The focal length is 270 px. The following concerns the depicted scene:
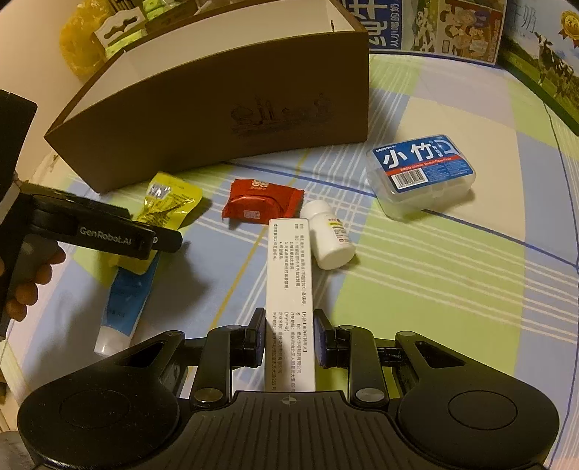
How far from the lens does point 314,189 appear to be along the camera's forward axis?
0.795 ft

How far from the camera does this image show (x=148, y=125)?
0.739 feet

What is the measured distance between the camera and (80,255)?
0.844 ft

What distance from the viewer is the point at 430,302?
0.571ft

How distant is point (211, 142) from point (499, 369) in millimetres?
316

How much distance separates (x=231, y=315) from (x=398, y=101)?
0.30 metres

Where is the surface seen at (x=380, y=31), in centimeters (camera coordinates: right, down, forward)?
(14.1, -32.0, 32.7)

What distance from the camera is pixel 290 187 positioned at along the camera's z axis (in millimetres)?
240

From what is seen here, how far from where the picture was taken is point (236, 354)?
95 mm

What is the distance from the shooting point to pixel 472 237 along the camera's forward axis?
19.1 centimetres

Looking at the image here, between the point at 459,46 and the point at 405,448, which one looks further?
the point at 459,46

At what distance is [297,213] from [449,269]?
13.1cm

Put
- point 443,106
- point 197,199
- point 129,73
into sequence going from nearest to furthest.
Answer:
point 197,199 < point 443,106 < point 129,73

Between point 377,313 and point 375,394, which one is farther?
point 377,313

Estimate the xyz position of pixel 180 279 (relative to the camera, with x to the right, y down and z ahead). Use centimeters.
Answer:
(-9.2, 3.7, 21.8)

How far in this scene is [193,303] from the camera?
0.672 ft

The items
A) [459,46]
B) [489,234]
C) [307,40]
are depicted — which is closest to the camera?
[307,40]

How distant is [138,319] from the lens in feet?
0.64

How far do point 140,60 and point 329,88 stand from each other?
1.238 ft

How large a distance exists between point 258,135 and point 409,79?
0.24 m

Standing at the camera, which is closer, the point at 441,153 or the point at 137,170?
the point at 441,153

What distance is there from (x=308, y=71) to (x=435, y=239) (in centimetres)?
16.7

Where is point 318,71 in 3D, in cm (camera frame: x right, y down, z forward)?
(2.3, -13.1, 19.1)
